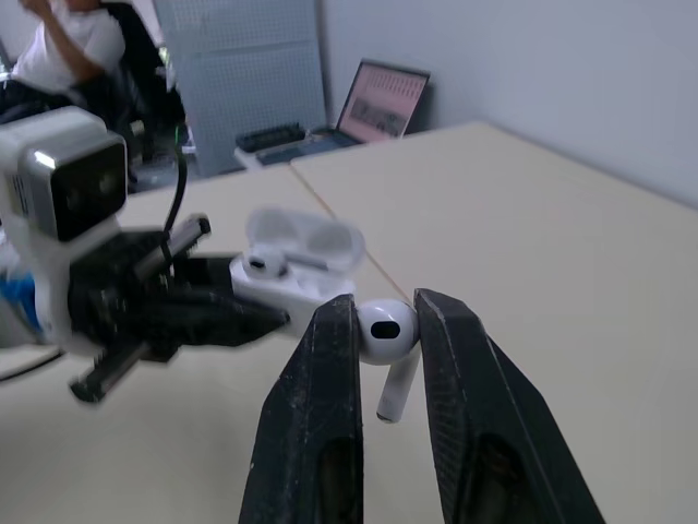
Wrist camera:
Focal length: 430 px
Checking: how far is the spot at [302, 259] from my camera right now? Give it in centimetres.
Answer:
~18.0 centimetres
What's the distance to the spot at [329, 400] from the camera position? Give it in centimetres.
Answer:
~6.4 centimetres
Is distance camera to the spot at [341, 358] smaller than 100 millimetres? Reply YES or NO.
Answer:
YES
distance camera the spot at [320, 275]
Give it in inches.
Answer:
~7.0 inches
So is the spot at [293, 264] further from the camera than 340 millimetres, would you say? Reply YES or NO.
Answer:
NO
